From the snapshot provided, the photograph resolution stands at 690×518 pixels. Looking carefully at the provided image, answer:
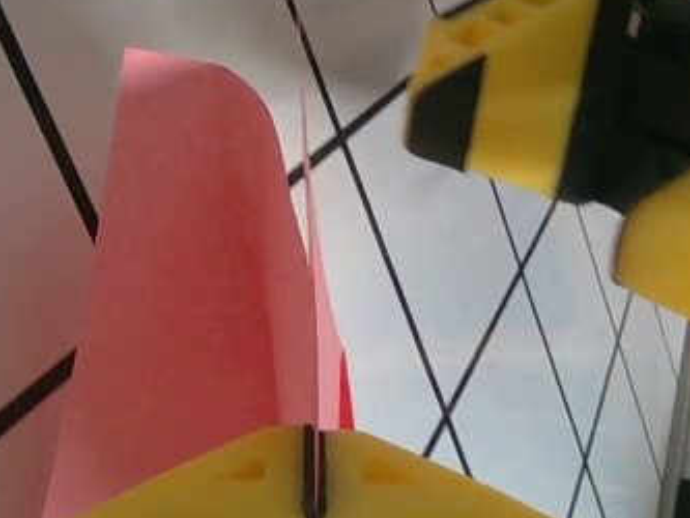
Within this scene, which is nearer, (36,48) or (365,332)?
(36,48)

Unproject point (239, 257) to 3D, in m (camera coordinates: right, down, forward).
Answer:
(-0.022, 0.000, 0.170)

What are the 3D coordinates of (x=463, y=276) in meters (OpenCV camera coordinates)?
(0.043, 0.006, 0.305)

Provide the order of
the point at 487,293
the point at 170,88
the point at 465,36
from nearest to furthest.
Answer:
1. the point at 170,88
2. the point at 465,36
3. the point at 487,293

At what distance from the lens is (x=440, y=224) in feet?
0.968

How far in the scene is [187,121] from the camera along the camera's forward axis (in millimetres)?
176

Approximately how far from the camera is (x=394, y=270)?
262mm

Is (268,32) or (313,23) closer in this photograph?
(268,32)

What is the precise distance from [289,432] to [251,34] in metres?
0.145

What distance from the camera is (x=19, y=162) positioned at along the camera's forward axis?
14.6cm

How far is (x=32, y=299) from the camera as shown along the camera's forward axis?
14.6 cm

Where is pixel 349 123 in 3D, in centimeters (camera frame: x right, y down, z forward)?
(0.1, -4.2, 24.9)

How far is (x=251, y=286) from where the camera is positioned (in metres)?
0.169

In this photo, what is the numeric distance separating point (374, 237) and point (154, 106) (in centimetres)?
9.8

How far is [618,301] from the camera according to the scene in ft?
1.583

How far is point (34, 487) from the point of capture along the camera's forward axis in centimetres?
14.3

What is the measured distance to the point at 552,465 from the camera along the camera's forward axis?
1.167 feet

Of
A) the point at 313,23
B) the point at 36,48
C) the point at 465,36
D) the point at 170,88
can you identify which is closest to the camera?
the point at 36,48

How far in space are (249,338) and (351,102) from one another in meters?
0.110

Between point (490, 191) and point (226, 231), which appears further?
point (490, 191)

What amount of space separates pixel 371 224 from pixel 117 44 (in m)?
0.107

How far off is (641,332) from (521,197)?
0.195 meters
